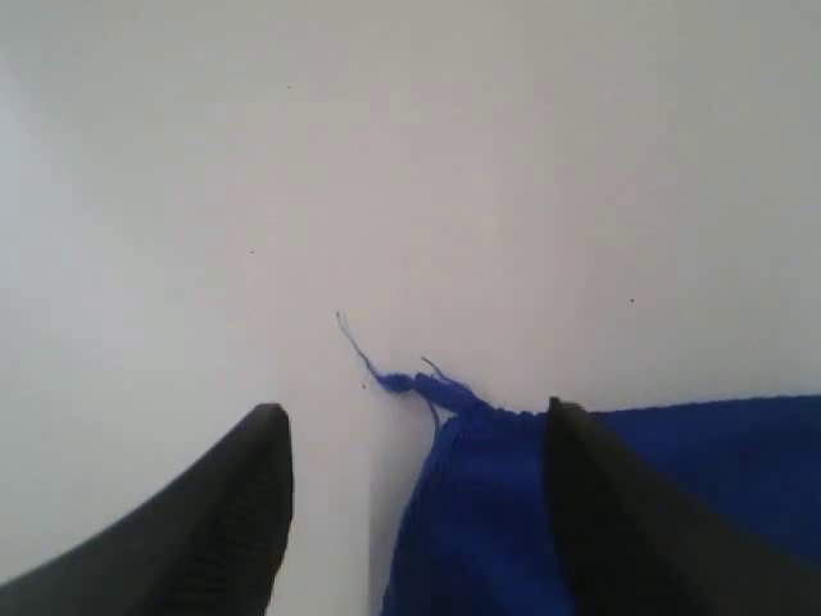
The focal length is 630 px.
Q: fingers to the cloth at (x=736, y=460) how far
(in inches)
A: The fingertips are 3.8 inches from the cloth at (x=736, y=460).
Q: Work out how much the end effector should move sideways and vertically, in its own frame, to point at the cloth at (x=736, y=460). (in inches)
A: To center the cloth at (x=736, y=460) on the tool axis, the gripper moves 3.3 inches right and 1.2 inches down.
